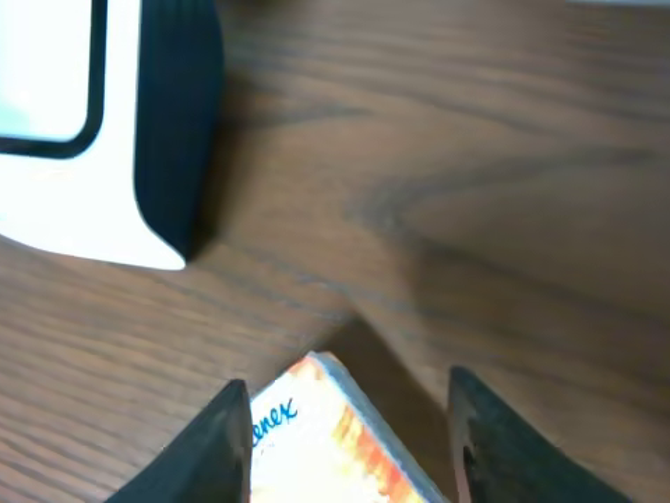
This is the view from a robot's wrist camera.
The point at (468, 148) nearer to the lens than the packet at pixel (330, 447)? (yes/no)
no
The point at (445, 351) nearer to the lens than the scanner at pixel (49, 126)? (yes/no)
no
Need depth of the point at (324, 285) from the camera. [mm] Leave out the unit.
182
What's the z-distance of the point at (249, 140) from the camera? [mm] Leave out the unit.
204
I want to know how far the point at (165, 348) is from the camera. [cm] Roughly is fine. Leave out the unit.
19
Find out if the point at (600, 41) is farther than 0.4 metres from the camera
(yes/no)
no
